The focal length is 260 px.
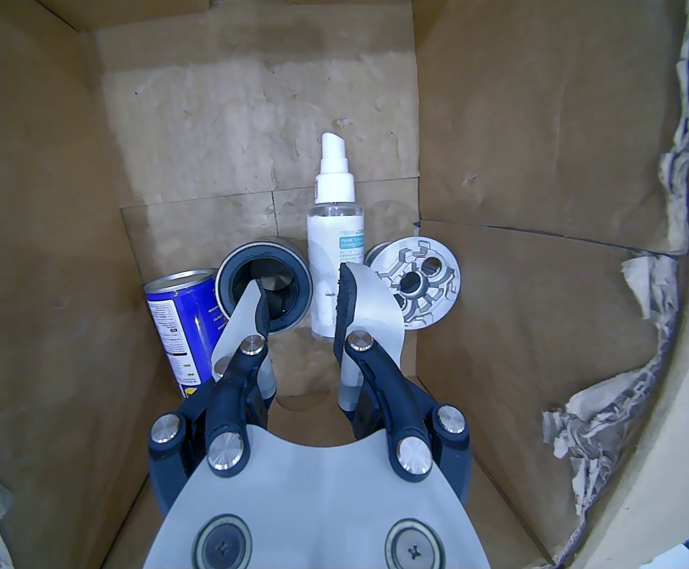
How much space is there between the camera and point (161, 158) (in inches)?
6.85

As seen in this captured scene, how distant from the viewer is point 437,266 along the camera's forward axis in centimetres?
15.5

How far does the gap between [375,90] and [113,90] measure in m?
0.170

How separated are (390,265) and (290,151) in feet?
0.344

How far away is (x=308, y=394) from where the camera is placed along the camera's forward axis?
0.772ft

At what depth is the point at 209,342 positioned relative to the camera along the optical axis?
170mm

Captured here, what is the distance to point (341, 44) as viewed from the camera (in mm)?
161

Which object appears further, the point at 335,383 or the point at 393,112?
the point at 335,383

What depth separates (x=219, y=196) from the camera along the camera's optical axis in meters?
0.184

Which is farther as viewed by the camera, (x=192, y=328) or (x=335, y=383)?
(x=335, y=383)

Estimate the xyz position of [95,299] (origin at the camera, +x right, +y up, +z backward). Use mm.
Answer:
(-141, -12, -158)

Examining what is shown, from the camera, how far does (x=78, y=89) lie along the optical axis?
0.151 m

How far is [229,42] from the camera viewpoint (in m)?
0.156

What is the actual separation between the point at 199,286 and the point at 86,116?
0.431ft

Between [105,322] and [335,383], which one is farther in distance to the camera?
[335,383]

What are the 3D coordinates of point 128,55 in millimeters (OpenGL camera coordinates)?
(-123, 142, -154)

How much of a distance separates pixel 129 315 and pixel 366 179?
7.61 inches

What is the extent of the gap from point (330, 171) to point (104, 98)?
15.3cm

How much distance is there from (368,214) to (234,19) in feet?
0.491

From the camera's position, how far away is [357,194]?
19.1cm

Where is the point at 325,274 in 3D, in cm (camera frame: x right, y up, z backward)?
(-0.1, 0.2, -16.7)
